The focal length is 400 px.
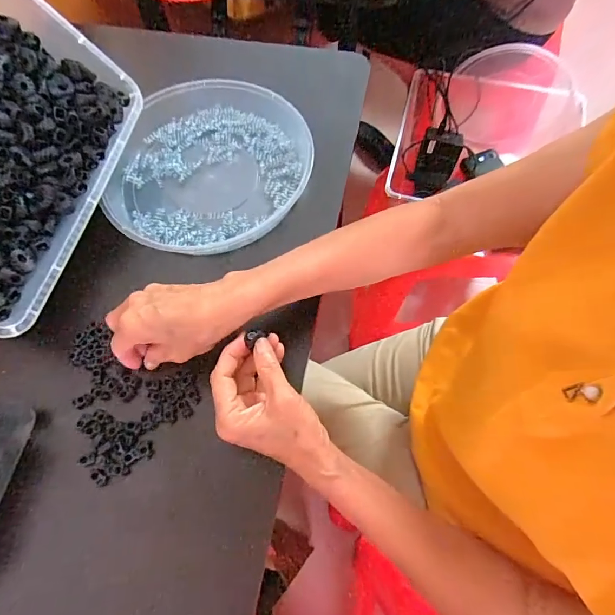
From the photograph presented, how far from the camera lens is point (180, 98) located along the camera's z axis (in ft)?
1.61

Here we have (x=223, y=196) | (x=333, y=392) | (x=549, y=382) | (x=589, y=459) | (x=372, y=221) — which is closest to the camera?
(x=589, y=459)

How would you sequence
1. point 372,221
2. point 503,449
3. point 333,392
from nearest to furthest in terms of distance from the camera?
point 503,449 → point 372,221 → point 333,392

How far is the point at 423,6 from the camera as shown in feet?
2.58

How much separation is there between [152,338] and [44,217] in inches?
7.15

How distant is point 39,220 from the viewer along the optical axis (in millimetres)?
384

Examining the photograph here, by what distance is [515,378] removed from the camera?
28.5 centimetres

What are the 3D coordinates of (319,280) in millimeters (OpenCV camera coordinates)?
(10, -24, 354)

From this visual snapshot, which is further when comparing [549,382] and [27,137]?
[27,137]

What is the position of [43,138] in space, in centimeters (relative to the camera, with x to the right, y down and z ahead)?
(-25.3, -16.2, 38.8)

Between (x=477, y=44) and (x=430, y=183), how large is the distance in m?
0.34

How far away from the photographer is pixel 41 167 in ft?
1.27

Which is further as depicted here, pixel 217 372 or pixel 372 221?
pixel 372 221

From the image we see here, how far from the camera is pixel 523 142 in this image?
0.84 metres

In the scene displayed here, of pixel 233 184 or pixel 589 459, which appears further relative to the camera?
pixel 233 184

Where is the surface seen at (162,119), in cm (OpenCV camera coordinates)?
(-17.9, -23.1, 49.8)

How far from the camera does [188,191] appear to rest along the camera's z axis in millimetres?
466

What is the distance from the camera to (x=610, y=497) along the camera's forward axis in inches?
8.10

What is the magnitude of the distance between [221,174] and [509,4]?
0.72 metres

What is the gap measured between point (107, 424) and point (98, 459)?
30 millimetres

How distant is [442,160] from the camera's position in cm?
76.5

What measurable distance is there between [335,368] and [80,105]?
44.1cm

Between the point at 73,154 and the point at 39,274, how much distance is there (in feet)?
0.41
